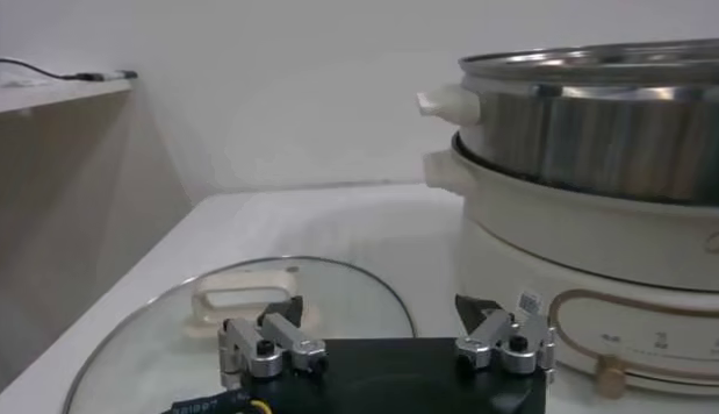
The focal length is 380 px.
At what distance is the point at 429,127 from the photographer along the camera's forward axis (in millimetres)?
652

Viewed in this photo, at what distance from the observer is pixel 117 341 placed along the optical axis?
1.148 ft

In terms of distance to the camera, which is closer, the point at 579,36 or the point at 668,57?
the point at 668,57

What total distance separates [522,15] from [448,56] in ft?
0.396

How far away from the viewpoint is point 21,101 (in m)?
0.448

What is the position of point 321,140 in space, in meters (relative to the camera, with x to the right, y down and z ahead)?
(-0.067, -0.116, 0.667)

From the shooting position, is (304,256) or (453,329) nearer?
(453,329)

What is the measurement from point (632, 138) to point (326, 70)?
49.8 cm

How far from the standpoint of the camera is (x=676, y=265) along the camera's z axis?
0.222m

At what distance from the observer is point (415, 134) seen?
658mm

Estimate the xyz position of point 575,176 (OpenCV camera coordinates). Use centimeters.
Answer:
(13.1, -1.9, 22.9)

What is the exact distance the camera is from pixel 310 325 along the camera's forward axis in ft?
1.170

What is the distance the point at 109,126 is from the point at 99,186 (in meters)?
0.122

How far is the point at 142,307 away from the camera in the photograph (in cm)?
39.5

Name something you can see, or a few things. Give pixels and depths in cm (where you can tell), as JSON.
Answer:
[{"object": "glass lid", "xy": [137, 345]}, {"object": "steamer", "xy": [589, 125], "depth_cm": 21.5}]

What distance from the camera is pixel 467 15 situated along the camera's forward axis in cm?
58.2

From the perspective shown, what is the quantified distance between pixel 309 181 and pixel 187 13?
327mm

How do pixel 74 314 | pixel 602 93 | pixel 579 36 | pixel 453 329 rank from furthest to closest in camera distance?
1. pixel 74 314
2. pixel 579 36
3. pixel 453 329
4. pixel 602 93
